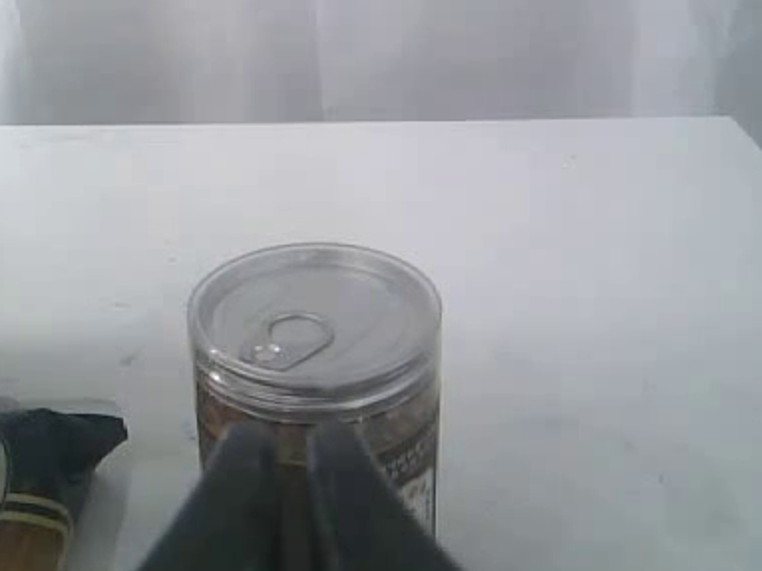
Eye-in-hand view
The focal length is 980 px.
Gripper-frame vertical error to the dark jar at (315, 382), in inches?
down: 2 in
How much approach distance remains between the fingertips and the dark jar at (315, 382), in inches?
5 in
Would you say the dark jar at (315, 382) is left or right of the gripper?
right
